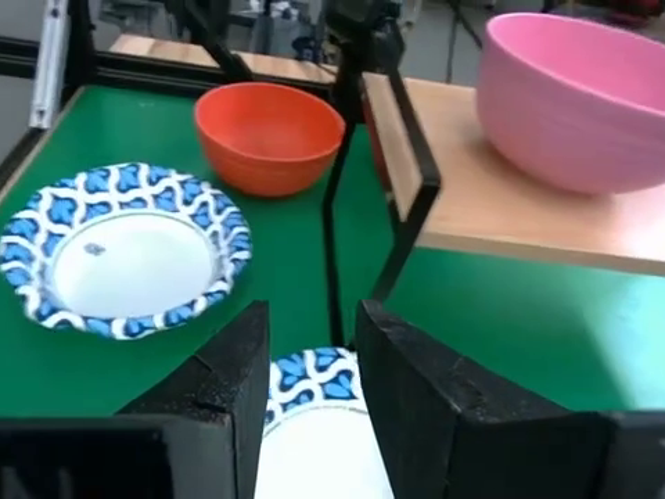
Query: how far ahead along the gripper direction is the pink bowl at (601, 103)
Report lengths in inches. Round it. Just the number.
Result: 6
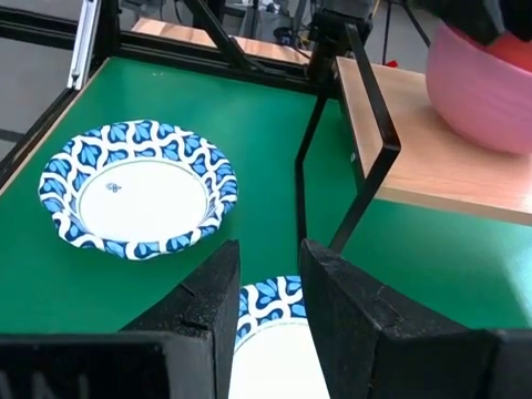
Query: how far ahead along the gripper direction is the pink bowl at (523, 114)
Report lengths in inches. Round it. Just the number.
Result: 6
